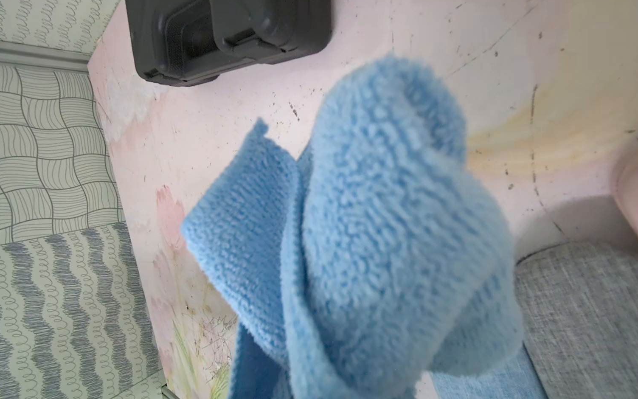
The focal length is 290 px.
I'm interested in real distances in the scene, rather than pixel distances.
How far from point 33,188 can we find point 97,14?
1.143ft

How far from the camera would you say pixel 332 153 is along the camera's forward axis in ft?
0.192

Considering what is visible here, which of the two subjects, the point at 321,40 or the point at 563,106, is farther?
the point at 321,40

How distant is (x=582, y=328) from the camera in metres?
0.121

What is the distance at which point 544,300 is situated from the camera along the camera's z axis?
5.17 inches

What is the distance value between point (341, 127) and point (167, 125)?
461 mm

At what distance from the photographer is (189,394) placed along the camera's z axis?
58.8cm

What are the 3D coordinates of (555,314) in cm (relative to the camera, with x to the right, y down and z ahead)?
(11.3, 5.1, 12.8)

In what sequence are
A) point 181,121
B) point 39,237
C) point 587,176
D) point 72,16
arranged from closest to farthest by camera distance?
point 587,176, point 181,121, point 72,16, point 39,237

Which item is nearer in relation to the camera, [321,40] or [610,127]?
[610,127]

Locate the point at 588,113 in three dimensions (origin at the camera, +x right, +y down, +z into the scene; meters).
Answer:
(0.133, -0.039, 0.135)

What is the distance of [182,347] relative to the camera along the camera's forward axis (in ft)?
1.855

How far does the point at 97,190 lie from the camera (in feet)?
2.218

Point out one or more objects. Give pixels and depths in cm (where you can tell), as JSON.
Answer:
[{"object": "blue cloth", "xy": [370, 234]}, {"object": "black toolbox", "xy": [229, 18], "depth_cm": 20.2}]

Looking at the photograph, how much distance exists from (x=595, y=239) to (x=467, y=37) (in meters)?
0.123

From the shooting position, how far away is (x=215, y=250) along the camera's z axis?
0.237 ft

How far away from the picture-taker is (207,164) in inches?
15.21

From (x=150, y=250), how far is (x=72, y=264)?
0.642 ft
